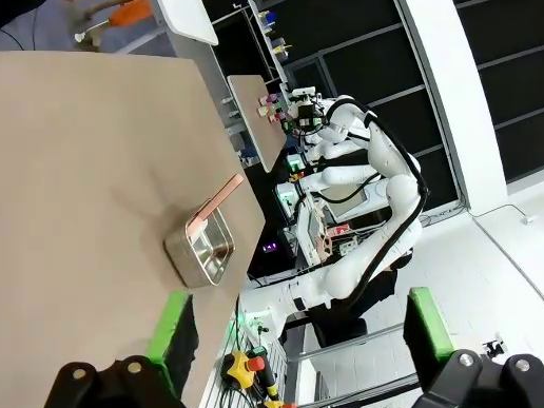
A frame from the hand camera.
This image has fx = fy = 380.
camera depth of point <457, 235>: 4.57m.
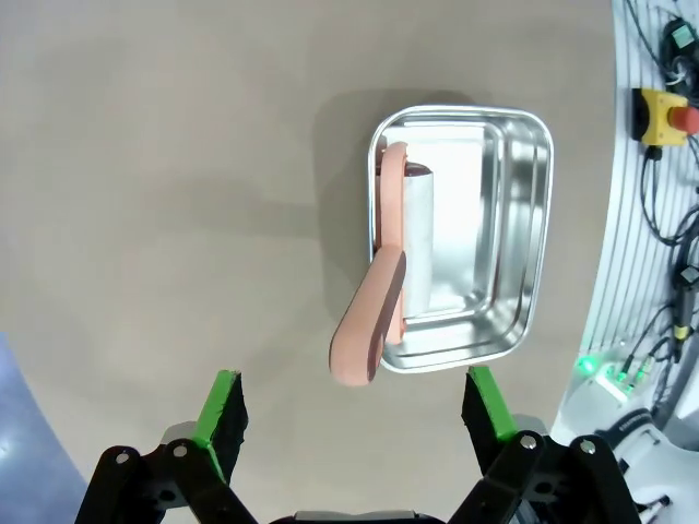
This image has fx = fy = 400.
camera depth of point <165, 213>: 0.27m.
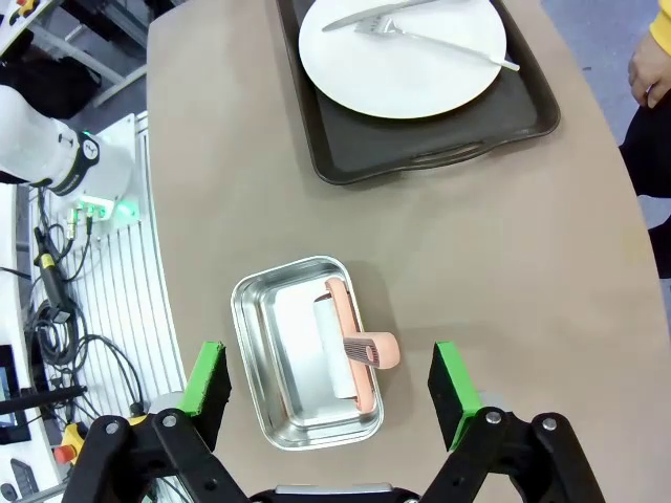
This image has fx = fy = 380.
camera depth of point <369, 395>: 0.34m.
